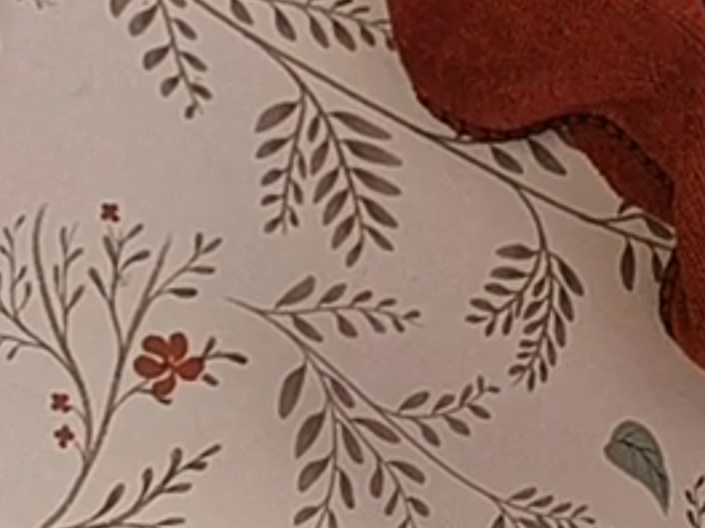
<question>What's the range from the camera to the surface at (252, 209), in cm? Roughly is fine. Leave out the unit.</question>
<answer>19</answer>
<question>What's the range from the camera to the surface at (615, 102), in cm? Roughly is fine. Leave out the unit.</question>
<answer>18</answer>
<question>What's the range from the camera to the surface at (495, 33), in cm? Roughly is fine. Leave out the unit.</question>
<answer>17</answer>
